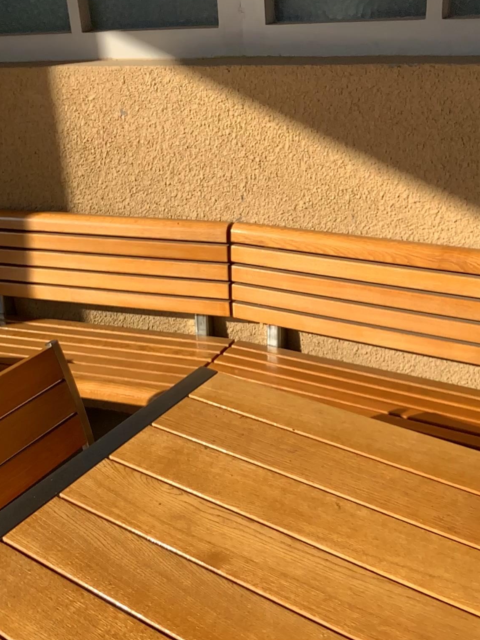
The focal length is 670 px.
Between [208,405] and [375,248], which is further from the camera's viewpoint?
[375,248]

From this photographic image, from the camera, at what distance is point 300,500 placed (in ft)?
3.45

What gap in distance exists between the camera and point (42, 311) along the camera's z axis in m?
2.49

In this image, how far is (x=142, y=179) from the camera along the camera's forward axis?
7.22ft

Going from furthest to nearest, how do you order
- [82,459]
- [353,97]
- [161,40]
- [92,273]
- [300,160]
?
[92,273]
[161,40]
[300,160]
[353,97]
[82,459]

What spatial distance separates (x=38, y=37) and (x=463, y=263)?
1590 millimetres

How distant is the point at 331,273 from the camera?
1.95 m

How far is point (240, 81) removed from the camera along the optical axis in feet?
6.30

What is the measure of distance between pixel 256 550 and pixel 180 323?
144 cm

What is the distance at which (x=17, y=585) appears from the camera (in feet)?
3.05

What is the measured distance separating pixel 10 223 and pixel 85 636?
1.78 m

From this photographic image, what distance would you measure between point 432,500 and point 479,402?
82 centimetres

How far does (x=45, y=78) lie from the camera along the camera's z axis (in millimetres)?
2169

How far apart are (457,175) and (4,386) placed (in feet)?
4.02

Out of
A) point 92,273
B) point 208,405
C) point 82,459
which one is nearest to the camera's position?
point 82,459

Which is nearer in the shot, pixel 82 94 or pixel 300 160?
pixel 300 160

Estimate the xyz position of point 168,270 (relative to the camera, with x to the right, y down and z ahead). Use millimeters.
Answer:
(-234, -161, 2205)

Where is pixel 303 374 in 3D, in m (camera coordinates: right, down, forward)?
(0.19, 0.16, 1.99)

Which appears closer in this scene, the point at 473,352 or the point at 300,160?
the point at 473,352

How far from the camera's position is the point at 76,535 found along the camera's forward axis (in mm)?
1011

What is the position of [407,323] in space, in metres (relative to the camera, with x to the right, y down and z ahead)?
(0.47, 0.01, 1.89)

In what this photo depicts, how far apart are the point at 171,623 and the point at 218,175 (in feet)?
4.87

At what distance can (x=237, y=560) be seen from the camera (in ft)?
3.10
